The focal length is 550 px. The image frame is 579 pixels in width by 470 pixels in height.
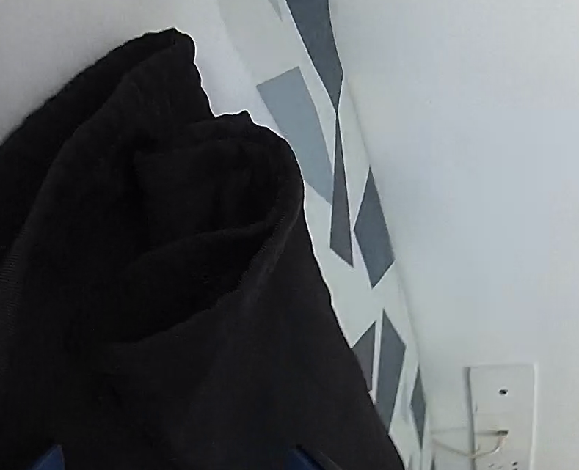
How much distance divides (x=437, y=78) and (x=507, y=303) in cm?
27.3

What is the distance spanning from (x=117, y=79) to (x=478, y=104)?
406 millimetres

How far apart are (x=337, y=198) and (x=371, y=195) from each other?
105 millimetres

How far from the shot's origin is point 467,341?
25.35 inches

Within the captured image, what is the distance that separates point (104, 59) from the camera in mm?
178

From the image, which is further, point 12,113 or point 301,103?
point 301,103

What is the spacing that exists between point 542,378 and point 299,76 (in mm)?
506

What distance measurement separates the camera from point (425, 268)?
604mm

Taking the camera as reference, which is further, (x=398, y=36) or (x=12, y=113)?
(x=398, y=36)

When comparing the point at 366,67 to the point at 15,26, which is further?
the point at 366,67

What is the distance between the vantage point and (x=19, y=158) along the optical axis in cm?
13.6

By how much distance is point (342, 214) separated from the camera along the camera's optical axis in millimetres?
424

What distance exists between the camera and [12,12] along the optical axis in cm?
14.1

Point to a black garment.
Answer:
[143,248]

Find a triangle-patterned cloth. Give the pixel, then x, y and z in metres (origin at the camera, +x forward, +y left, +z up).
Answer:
(319, 81), at (0.432, -0.028, 0.125)

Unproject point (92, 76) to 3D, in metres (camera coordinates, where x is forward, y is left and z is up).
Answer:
(0.170, 0.063, 0.055)

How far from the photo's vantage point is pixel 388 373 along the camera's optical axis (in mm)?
514

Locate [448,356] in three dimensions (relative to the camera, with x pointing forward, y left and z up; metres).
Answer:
(0.662, -0.205, -0.146)

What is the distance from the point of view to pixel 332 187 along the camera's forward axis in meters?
0.41
